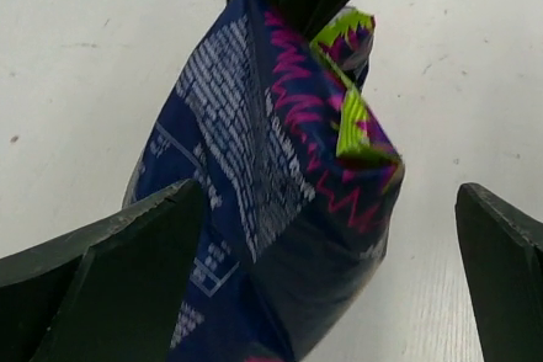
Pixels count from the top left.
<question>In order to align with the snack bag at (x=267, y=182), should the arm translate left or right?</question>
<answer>left</answer>
